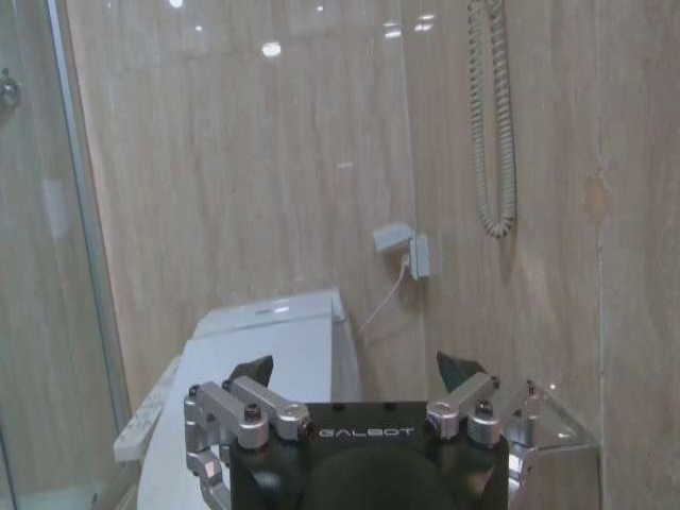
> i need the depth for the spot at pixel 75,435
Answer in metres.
1.08 metres
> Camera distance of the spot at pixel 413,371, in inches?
44 inches
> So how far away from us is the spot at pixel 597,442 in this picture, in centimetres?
33 centimetres
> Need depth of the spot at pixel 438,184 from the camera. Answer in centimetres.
84 centimetres
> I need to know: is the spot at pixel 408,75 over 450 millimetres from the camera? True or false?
true
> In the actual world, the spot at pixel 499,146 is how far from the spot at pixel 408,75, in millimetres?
682 millimetres
